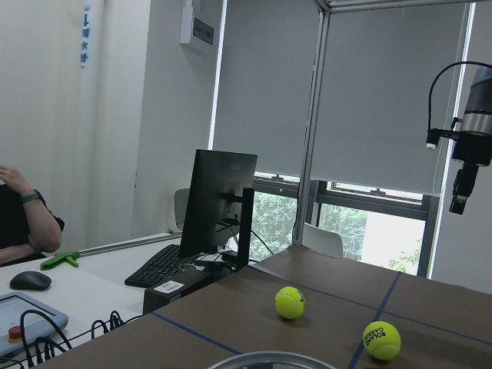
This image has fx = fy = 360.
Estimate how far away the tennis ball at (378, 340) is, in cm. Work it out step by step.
True size ≈ 6.5 cm
Edges: (364, 340), (400, 340)
Size in the image = 400 - 364 = 36 px
Distance = focal length · true size / size in the image = 360 · 6.5 / 36 = 65.0 cm
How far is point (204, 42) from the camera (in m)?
2.681
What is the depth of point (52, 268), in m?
1.184
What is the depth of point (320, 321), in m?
0.800
